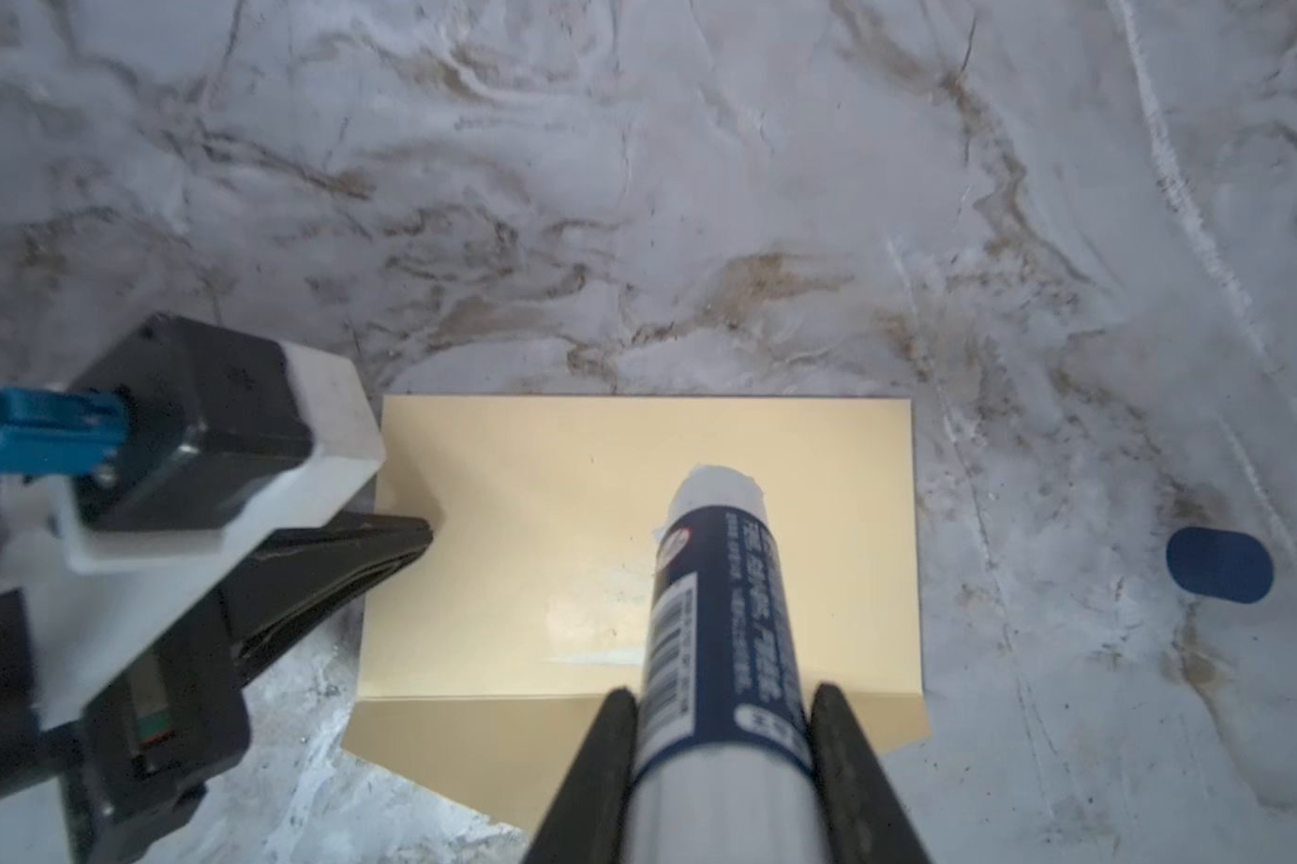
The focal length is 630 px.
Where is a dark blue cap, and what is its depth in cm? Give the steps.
Location: (1218, 564)
Edge pixels: (1215, 598), (1224, 530)
Size in pixels = √((1224 − 1215)² + (598 − 530)²) = 69 px
Actual size ≈ 2.5 cm
Depth = focal length × actual size ÷ size in pixels = 630 × 2.5 ÷ 69 = 22.8 cm
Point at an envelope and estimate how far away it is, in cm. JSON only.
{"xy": [539, 531], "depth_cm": 25.4}
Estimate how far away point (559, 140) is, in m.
0.282
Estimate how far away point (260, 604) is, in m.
0.179
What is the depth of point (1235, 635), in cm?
26.1
